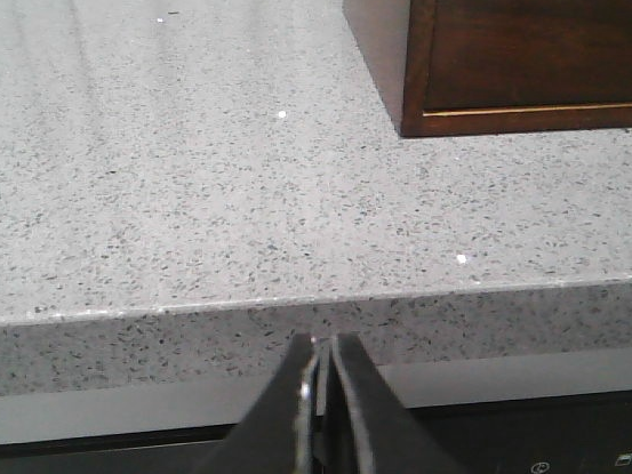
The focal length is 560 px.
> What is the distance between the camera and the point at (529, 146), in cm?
About 28.8 cm
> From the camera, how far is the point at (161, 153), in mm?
About 288 mm
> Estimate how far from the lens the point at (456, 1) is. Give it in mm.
About 256 mm
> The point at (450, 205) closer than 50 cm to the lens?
Yes
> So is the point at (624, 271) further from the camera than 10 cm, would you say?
Yes
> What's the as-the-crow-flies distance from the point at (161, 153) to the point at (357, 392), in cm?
About 22.7 cm
